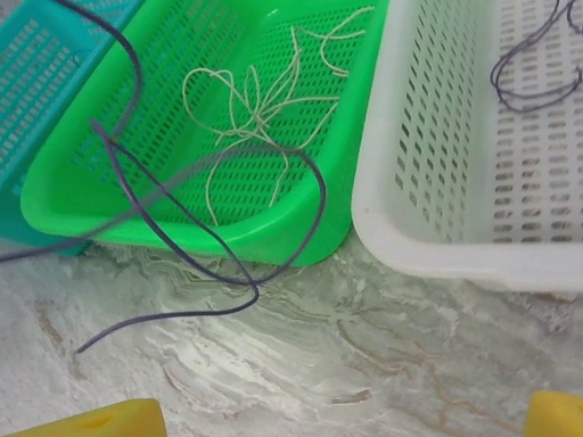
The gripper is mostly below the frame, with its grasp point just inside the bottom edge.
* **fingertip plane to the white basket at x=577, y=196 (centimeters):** 17.6
